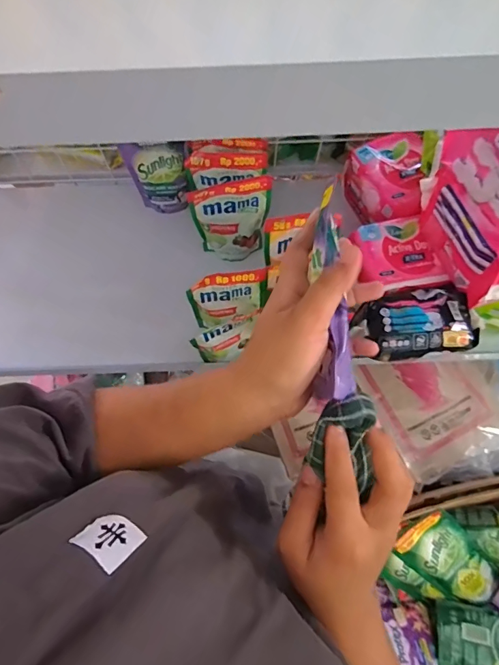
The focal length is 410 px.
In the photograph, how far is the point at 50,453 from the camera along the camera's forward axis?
0.287 metres

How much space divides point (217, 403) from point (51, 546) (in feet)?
0.388

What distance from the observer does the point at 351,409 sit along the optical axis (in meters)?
0.254

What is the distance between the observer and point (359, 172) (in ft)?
1.753

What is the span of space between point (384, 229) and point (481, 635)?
0.527 m

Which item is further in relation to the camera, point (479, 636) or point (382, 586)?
point (382, 586)

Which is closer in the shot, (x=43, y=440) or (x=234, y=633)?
(x=234, y=633)

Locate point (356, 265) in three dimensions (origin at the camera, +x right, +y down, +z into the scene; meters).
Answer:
(0.066, -0.041, 0.249)

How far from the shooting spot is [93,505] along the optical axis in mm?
235

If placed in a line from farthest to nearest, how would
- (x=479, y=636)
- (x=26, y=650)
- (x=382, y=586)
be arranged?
1. (x=382, y=586)
2. (x=479, y=636)
3. (x=26, y=650)

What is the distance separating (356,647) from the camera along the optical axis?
11.07 inches

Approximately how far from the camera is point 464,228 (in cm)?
41.2

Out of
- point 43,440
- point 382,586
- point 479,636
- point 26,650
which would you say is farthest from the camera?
point 382,586

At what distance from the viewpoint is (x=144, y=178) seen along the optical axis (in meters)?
0.540

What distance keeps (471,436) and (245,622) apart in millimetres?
664

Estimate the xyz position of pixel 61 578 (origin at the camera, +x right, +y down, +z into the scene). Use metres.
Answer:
(-0.088, 0.115, 0.190)

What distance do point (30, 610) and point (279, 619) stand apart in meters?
0.150

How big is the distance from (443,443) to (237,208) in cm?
57.2

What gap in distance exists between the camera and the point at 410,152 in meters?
0.534

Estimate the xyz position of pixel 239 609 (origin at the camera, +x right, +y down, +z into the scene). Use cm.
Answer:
(-0.6, 16.5, 24.5)

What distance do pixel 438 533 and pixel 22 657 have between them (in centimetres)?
51.9

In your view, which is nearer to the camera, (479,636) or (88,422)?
(88,422)

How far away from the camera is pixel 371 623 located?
29.2 centimetres
